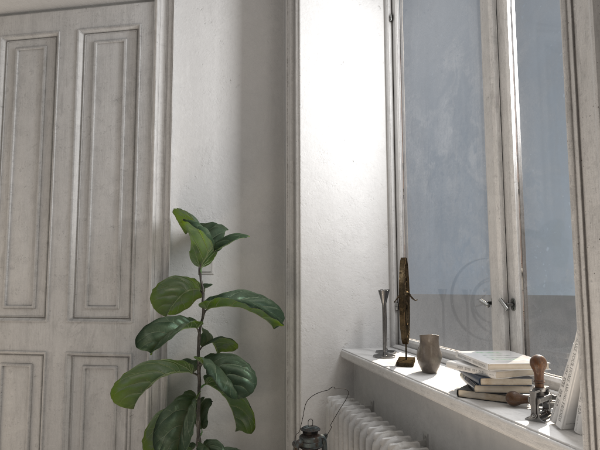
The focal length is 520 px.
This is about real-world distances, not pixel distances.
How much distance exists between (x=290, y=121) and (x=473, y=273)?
1222 mm

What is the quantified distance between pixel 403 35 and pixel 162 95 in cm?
130

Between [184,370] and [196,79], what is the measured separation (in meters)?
1.54

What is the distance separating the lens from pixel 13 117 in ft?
9.65

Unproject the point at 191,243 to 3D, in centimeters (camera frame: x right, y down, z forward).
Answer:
(-49, 6, 237)

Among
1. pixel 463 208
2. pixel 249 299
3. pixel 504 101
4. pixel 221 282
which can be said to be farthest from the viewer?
pixel 221 282

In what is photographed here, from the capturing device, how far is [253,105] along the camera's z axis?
9.54 ft

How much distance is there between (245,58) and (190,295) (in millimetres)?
1351

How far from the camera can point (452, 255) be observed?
211cm

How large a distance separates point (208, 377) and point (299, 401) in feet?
1.48

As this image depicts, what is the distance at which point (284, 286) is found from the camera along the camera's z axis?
9.35 feet

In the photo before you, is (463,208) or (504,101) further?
(463,208)

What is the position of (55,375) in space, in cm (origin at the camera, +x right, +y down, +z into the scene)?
(-129, 77, 274)

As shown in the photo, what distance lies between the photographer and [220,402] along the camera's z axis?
2719mm

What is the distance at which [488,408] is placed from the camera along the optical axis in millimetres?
1365

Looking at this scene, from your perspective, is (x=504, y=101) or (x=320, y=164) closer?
(x=504, y=101)

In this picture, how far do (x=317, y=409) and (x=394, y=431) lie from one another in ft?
2.34

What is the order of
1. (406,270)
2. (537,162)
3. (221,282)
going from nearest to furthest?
(537,162), (406,270), (221,282)

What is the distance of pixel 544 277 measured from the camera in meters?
1.58

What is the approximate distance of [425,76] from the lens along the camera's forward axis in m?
2.37

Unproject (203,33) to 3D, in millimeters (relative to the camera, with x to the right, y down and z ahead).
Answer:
(-537, -1088, 2880)

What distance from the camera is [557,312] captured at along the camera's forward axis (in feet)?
5.00

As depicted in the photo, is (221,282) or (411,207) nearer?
(411,207)
